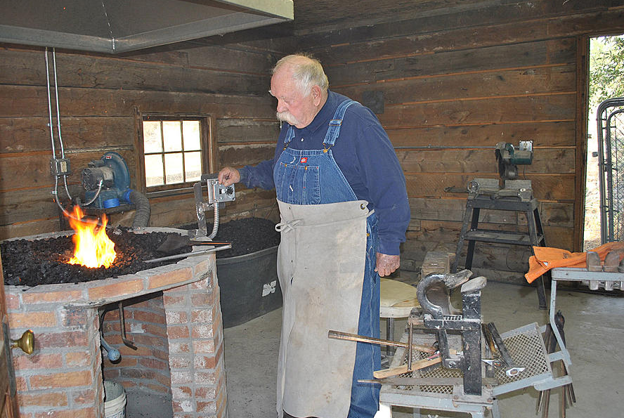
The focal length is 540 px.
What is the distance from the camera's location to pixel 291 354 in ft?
8.07

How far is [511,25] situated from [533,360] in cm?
339

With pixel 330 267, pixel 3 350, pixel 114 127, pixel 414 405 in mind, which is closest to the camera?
pixel 3 350

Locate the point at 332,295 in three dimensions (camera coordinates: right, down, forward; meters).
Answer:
(0.09, 0.38, 2.36)

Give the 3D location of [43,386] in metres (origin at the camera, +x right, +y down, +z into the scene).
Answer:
(-0.97, 0.64, 1.91)

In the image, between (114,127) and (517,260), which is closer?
(114,127)

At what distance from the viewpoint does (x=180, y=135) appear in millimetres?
4282

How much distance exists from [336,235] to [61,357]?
1169 millimetres

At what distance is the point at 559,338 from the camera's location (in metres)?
2.30

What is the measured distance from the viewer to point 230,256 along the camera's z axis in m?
3.80

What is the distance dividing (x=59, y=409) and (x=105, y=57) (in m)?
2.39

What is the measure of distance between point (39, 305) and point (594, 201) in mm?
7867

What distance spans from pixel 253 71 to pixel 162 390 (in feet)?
10.0

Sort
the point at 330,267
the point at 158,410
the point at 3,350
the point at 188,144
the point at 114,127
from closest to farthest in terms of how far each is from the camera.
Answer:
the point at 3,350 < the point at 330,267 < the point at 158,410 < the point at 114,127 < the point at 188,144

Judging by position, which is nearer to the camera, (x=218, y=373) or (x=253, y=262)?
(x=218, y=373)

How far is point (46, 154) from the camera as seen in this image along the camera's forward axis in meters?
3.17

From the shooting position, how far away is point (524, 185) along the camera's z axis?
4326 mm

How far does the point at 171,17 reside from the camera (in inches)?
89.9

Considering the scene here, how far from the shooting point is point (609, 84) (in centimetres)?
621

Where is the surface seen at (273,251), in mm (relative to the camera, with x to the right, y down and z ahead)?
(-291, 320, 4056)

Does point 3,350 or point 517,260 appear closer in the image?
point 3,350

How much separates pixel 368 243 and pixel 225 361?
155 centimetres

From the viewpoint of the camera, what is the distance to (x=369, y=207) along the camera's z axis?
2387 millimetres
